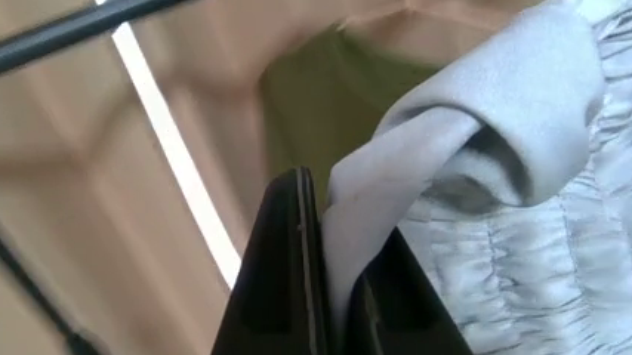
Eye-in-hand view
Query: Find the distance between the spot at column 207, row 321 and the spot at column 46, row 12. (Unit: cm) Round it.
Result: Approximately 53 cm.
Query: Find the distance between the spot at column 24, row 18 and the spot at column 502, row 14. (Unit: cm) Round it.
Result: Approximately 55 cm.
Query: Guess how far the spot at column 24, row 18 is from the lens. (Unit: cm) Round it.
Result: Looks like 42 cm.
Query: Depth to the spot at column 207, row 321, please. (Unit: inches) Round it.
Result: Looks like 31 in.
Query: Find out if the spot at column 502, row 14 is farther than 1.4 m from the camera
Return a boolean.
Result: False
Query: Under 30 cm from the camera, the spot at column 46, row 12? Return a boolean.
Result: False
